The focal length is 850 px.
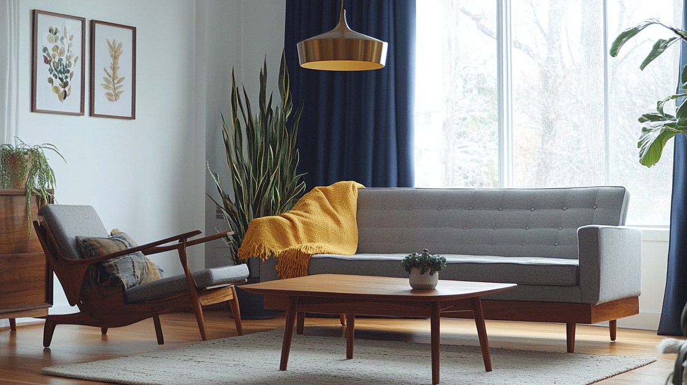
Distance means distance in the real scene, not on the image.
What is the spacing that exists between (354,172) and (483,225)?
1.37 meters

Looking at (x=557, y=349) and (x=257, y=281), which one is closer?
(x=557, y=349)

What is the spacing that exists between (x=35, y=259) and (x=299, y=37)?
253 centimetres

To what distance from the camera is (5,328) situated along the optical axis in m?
5.16

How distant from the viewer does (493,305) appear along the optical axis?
14.0 feet

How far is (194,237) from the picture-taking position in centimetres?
638

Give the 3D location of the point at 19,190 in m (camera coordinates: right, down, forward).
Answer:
(-1.82, -0.01, 4.78)

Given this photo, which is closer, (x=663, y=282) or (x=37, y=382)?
(x=37, y=382)

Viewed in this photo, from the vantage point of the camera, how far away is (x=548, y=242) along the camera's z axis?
478cm

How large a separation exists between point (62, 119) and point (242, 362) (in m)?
2.53

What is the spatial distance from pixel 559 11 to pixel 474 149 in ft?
3.58

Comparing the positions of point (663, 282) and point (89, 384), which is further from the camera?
point (663, 282)

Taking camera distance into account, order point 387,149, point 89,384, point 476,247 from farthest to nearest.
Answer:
1. point 387,149
2. point 476,247
3. point 89,384

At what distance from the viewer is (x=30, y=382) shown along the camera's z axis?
3.45m

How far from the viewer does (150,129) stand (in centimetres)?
612

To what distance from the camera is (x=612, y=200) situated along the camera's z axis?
4678 millimetres

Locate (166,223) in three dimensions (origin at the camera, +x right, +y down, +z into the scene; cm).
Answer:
(-130, 23, 626)

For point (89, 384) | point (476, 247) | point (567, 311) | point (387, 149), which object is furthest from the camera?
point (387, 149)

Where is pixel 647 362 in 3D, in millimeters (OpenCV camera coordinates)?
(1363, 760, 3789)

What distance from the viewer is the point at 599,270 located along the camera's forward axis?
4.03 m

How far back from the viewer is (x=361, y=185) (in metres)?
5.59

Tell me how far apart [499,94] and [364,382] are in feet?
9.90

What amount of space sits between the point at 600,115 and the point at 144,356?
10.7 ft
